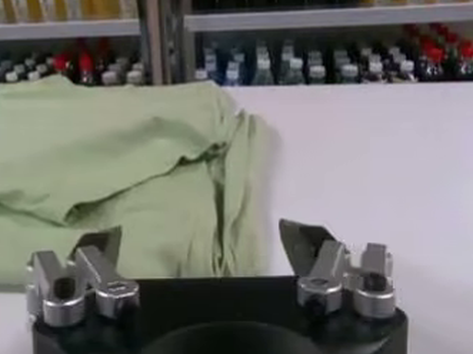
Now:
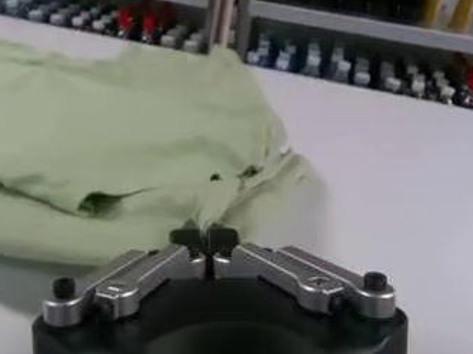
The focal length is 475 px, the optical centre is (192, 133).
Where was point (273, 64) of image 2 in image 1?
[224, 78]
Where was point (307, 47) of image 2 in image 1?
[255, 52]
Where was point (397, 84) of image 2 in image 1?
[355, 70]
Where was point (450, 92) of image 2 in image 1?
[410, 66]
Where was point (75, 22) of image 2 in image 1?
[9, 77]
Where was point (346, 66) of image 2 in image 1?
[298, 63]
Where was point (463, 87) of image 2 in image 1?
[421, 58]
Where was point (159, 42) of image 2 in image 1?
[101, 80]
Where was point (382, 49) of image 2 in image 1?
[330, 37]
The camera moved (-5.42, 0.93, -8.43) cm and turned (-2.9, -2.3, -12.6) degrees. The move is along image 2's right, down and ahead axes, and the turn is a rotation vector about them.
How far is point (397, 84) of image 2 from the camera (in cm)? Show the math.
Match in image 1: (355, 70)
Lens distortion: small
Without the rotation = (355, 70) rotated by (2.9, 2.3, 12.6) degrees = (390, 85)
Parallax in x = 390 - 397 = -7 px, too small to triangulate
Depth ≈ 124.0 cm
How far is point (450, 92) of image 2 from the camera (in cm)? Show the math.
Match in image 1: (410, 66)
Lens distortion: small
Without the rotation = (410, 66) rotated by (2.9, 2.3, 12.6) degrees = (447, 93)
Parallax in x = 447 - 450 = -3 px, too small to triangulate
Depth ≈ 121.9 cm
